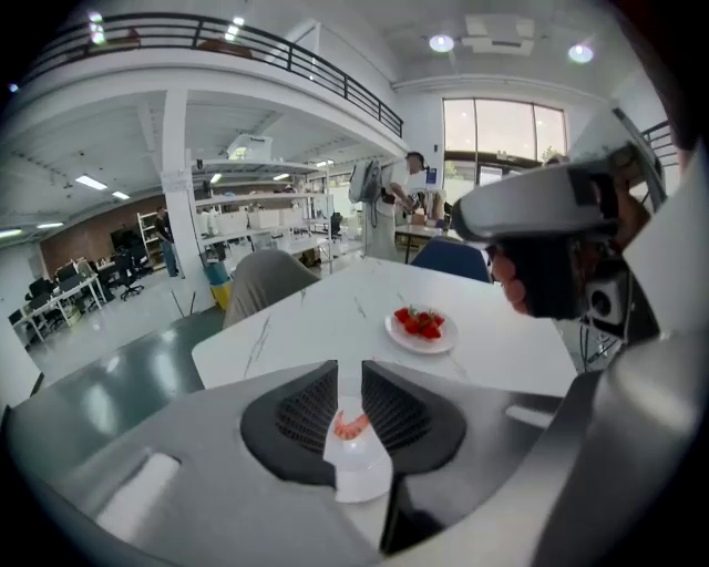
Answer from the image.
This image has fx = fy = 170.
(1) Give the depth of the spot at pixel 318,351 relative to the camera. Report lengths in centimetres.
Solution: 28 cm
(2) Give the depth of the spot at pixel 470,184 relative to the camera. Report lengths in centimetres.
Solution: 382 cm
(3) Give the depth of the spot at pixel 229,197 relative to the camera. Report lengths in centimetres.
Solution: 151 cm
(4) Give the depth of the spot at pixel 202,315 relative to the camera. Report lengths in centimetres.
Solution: 145 cm
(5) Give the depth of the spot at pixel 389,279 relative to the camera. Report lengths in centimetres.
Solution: 54 cm
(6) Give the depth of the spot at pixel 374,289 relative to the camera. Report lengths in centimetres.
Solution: 48 cm
